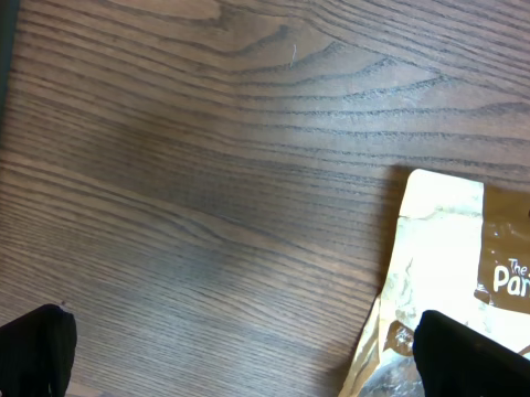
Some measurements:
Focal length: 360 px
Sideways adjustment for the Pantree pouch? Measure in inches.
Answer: 5.2 to the right
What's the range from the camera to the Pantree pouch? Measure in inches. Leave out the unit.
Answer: 7.5
